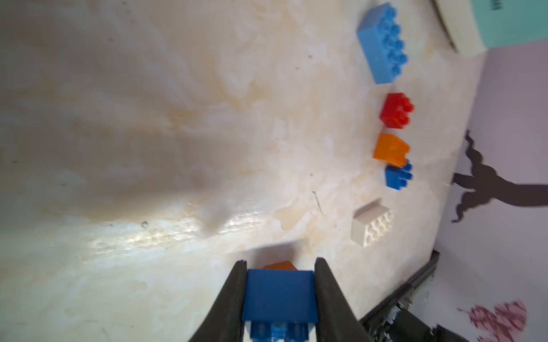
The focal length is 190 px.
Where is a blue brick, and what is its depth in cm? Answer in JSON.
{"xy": [379, 30], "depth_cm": 17.3}
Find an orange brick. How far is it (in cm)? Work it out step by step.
Position in the image: (392, 148)
Endpoints: (376, 145), (406, 154)
Apparent size = √((406 − 376)² + (154 − 145)²) = 31 px
Real size ≈ 4.1 cm
Distance from the camera = focal length × real size ÷ apparent size = 190 × 4.1 ÷ 31 = 25.1 cm
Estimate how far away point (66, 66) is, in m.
0.08
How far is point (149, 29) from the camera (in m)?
0.10
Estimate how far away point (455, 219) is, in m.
0.54
